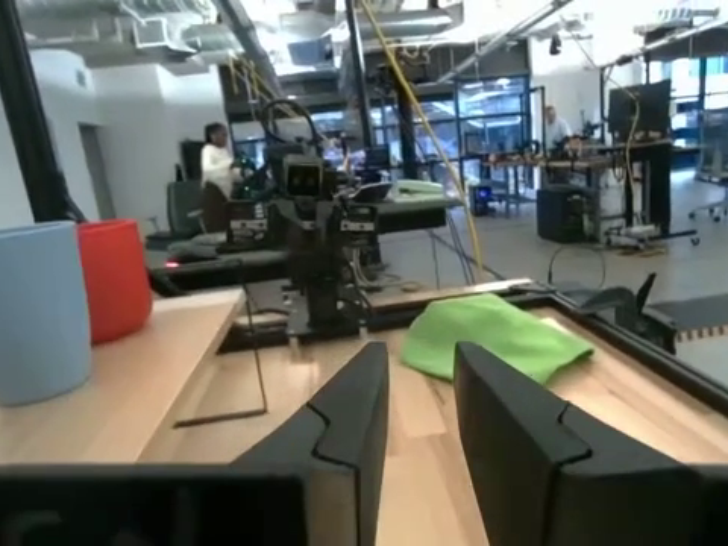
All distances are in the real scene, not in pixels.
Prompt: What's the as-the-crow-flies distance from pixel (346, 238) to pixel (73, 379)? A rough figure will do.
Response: Roughly 0.4 metres.

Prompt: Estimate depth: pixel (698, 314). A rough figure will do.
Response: Approximately 2.6 metres.

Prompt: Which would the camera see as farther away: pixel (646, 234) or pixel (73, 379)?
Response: Pixel (646, 234) is further away.

